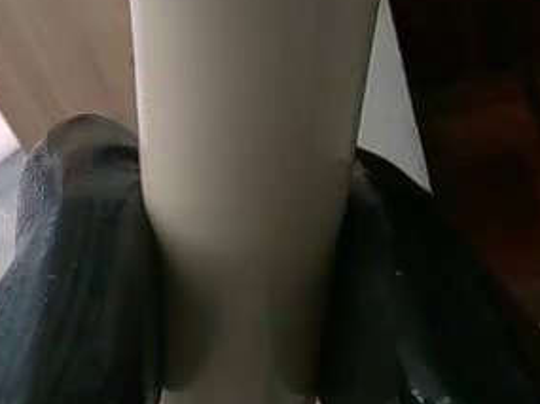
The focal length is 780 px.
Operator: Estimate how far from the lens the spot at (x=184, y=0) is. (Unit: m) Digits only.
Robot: 0.062
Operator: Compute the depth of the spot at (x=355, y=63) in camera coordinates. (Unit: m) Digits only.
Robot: 0.069
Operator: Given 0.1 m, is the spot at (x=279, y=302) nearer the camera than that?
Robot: Yes.
